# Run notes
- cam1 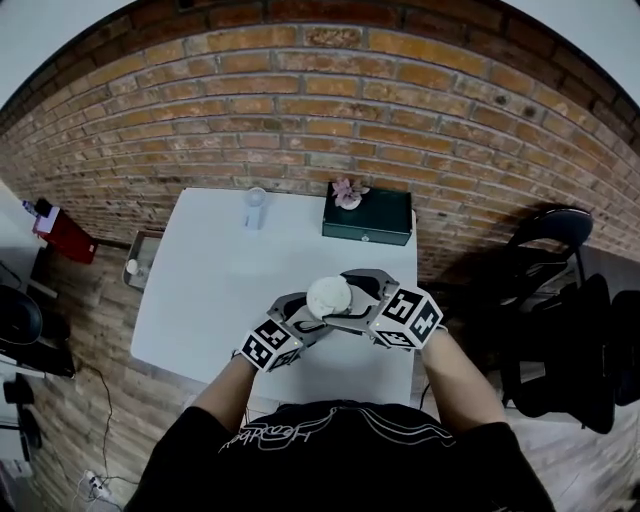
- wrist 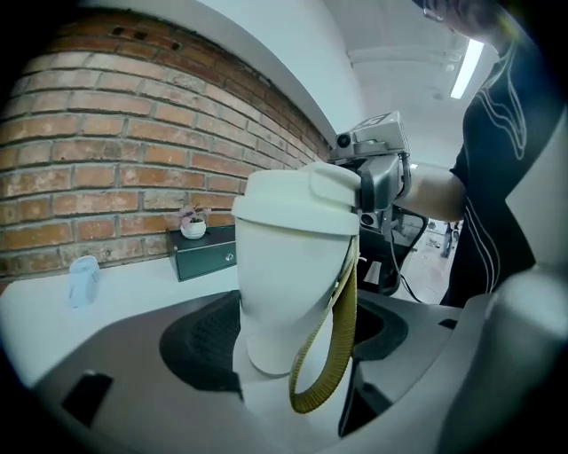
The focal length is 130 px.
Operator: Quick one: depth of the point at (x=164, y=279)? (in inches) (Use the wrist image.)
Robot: Roughly 8.5 inches.
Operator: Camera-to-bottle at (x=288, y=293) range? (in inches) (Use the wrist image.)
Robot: Roughly 2.0 inches.
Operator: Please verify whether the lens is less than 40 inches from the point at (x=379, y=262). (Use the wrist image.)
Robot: Yes.
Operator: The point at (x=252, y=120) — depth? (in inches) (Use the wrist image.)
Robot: Roughly 16.4 inches.
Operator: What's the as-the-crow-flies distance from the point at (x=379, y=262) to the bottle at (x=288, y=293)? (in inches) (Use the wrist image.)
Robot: Roughly 36.8 inches.
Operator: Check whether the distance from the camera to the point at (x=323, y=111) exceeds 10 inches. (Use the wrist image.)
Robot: Yes.
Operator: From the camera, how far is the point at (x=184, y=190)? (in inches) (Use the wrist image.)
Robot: Roughly 12.1 inches.
